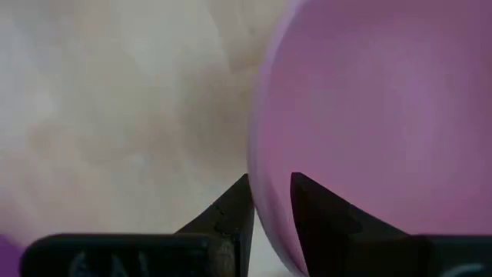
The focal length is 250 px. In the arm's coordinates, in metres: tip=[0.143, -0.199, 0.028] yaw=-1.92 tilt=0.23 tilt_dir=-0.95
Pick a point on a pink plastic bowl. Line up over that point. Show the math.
Pink plastic bowl: at (371, 120)
Where the gripper would land: (270, 183)
Offset right in the picture ~ 0.064 m
Offset up in the picture ~ 0.025 m
Picture right, in the arm's axes = (cos(yaw), sin(yaw)) = (cos(-1.92), sin(-1.92)) = (-0.342, -0.940)
Picture up, in the arm's axes = (-sin(yaw), cos(yaw)) = (0.940, -0.342)
Move = offset right * picture right + offset up * picture up = 0.064 * (-0.342, -0.940) + 0.025 * (0.940, -0.342) = (0.002, -0.069) m
New position = tip + move = (0.143, -0.199) + (0.002, -0.069) = (0.145, -0.268) m
Distance to move = sqrt(0.002**2 + (-0.069)**2) = 0.069 m
Lined up to begin with (within 0.02 m)? 0.069 >= 0.02, so no
